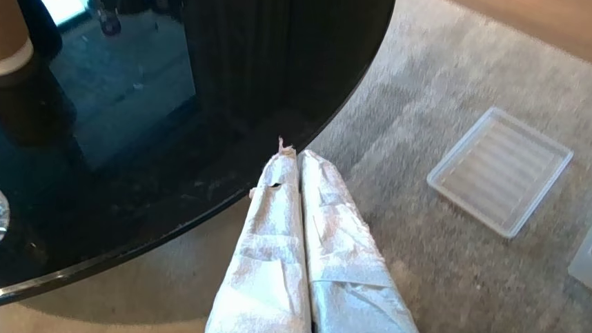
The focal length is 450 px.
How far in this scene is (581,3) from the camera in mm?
1296

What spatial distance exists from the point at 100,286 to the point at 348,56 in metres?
0.558

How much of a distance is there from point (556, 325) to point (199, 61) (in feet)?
2.321

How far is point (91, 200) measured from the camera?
0.320 meters

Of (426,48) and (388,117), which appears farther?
(426,48)

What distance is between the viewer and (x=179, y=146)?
357mm

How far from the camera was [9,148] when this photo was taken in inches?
13.50

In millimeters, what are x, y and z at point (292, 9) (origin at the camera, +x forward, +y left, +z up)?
(474, 5, 163)

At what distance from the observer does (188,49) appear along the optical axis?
428mm

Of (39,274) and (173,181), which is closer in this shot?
(39,274)

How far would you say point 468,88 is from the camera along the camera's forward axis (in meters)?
1.061

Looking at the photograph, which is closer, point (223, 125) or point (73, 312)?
point (223, 125)

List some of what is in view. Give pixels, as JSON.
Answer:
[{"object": "black glass table", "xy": [159, 209]}]

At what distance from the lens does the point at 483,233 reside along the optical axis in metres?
0.838

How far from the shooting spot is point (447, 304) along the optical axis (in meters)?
0.753

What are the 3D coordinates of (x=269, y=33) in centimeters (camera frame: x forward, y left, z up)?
(44.9, 2.8, 13.1)

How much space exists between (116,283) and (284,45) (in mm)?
508

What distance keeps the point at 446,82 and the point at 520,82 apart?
6.82 inches
